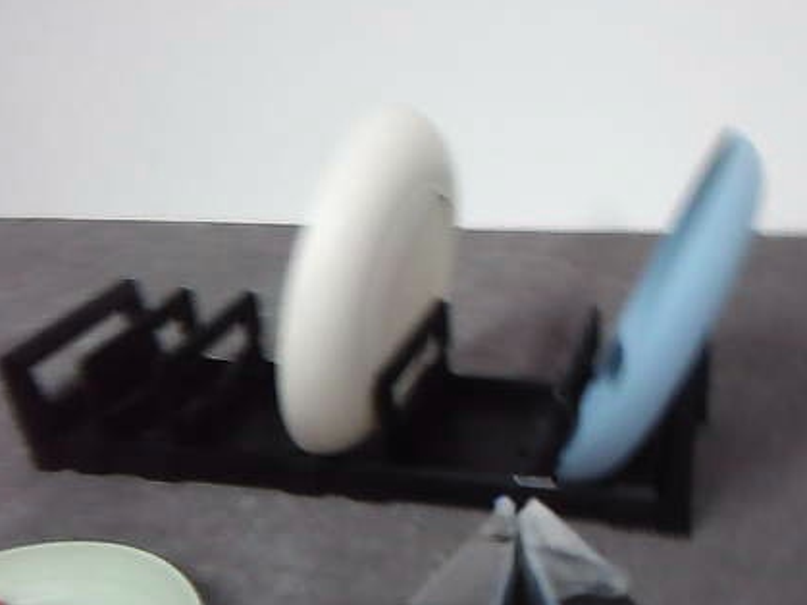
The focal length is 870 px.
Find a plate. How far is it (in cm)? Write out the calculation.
Location: (370, 268)
Edges: (297, 444), (431, 124)
Span in the image = sqrt((431 - 297)^2 + (444 - 124)^2) = 347 px
Physical span ≈ 17.6 cm
Distance = focal length * physical span / span in the image = 870 * 17.6 / 347 = 44.1 cm
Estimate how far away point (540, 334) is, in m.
0.633
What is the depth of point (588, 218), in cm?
79.5
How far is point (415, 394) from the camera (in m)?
0.515
